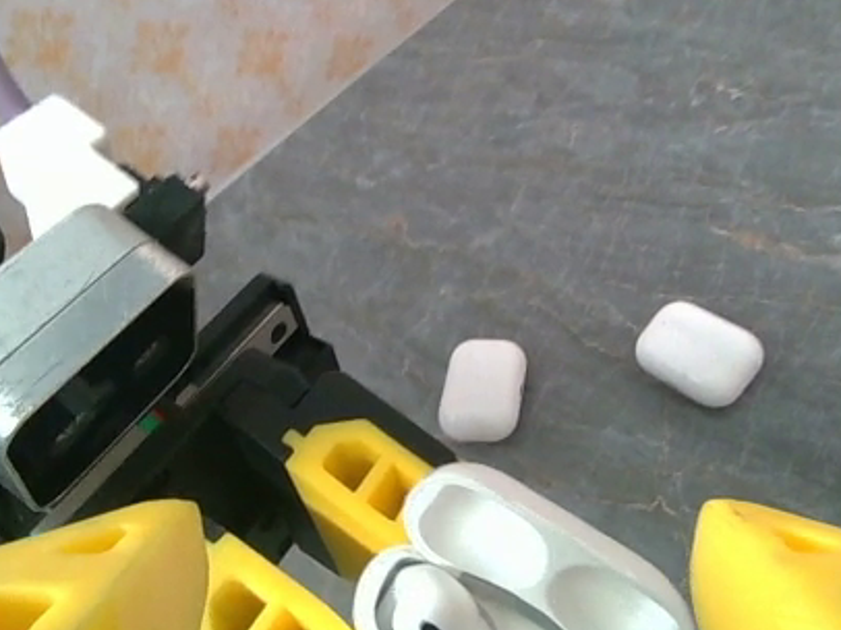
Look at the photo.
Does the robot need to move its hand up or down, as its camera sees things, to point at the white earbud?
down
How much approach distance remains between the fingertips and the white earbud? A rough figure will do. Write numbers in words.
three centimetres
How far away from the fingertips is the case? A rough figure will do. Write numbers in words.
seven centimetres
